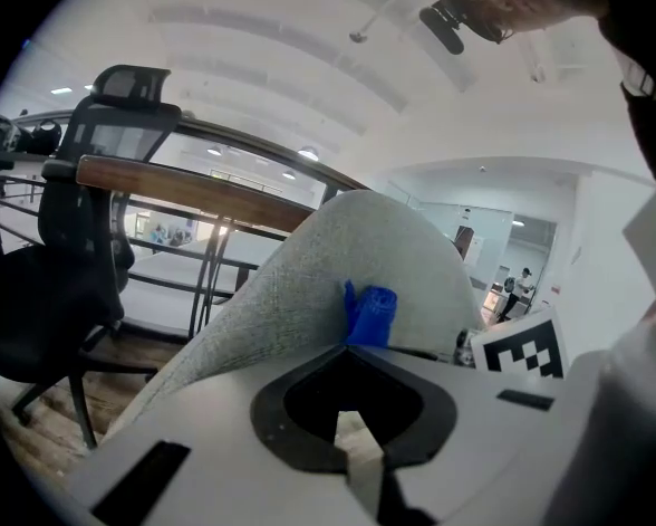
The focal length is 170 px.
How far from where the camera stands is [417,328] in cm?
19.9

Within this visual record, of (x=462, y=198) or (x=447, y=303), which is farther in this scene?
(x=462, y=198)

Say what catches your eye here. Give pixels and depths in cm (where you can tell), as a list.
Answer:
- backrest [306, 275]: 11.7 cm
- cloth [372, 314]

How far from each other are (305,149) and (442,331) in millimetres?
4269

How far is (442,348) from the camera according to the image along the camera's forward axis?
199 mm

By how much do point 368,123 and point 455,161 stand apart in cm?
273.8

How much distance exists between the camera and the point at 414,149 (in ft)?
7.360

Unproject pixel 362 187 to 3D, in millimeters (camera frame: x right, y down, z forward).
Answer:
(180, -414, 854)

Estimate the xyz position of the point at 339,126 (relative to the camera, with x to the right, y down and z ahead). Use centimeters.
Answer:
(24.4, -353.8, 366.7)

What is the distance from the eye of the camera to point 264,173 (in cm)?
547.9

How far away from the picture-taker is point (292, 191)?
6232 mm

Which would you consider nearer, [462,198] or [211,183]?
[211,183]

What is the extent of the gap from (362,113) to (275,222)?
14.818ft

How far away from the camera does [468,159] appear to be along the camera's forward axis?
1.450 m

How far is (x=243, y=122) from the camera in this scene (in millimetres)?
3859

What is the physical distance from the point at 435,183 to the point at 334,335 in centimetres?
483.5

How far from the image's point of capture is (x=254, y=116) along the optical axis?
11.922ft

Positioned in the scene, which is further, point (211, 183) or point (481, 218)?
point (481, 218)
